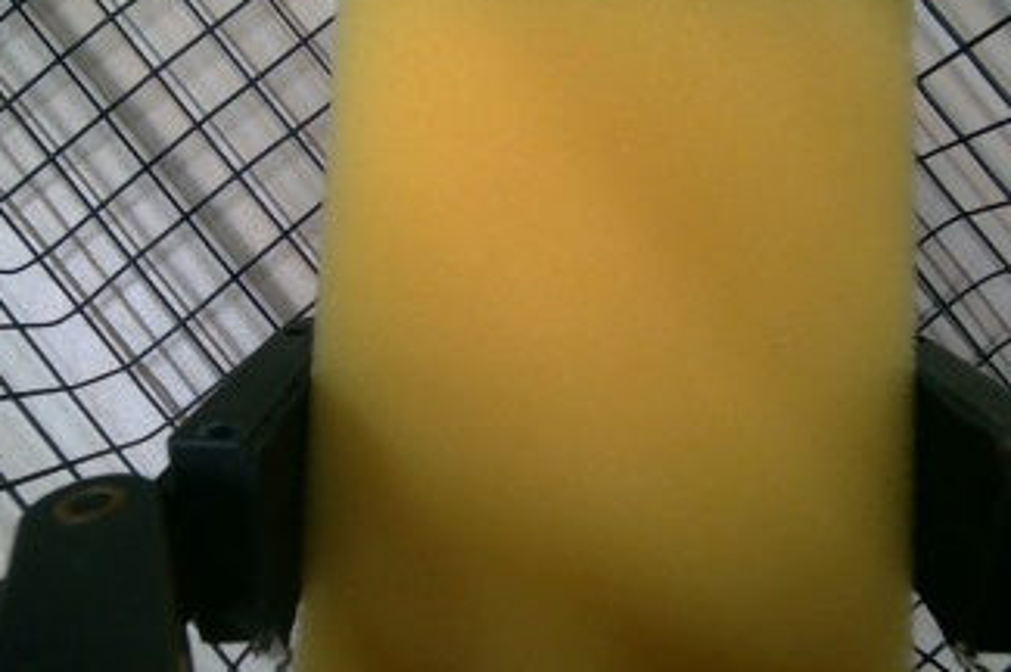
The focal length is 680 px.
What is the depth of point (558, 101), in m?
0.07
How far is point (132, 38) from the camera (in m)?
0.13
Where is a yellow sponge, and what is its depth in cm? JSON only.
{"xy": [611, 418], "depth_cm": 7.2}
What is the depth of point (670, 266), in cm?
7.2
